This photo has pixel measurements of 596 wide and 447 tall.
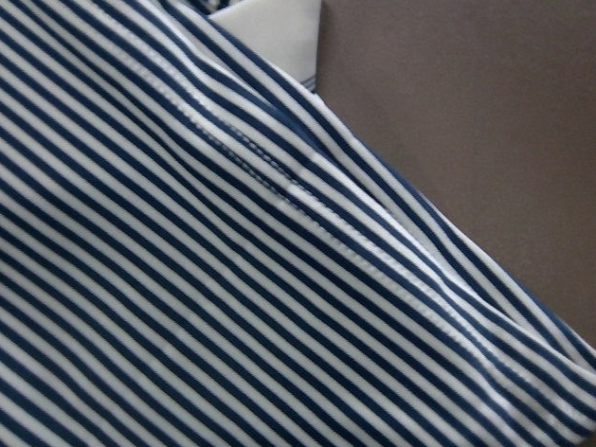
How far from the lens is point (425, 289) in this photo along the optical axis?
0.14 metres

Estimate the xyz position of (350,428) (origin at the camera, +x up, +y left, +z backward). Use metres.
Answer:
(-0.065, -0.017, -0.140)

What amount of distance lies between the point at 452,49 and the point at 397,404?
124 millimetres

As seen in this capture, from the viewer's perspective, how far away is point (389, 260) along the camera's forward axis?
5.54 inches

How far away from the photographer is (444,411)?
140mm

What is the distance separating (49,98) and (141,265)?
2.52 inches

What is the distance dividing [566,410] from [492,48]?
0.13 meters

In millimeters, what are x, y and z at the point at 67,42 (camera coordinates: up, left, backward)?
(60, 76, -144)

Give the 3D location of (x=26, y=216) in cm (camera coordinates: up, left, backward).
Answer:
(0.2, 8.8, -14.3)

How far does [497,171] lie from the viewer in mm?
154

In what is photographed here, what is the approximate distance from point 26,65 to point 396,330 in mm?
151

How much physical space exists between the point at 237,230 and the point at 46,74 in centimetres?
8.3

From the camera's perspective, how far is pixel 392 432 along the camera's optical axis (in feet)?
0.46

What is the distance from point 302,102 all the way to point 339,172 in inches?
1.03

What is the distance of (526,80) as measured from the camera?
6.15 inches

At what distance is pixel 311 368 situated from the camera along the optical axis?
5.58 inches

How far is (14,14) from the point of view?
14.7 cm

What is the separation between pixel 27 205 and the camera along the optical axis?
0.467 feet
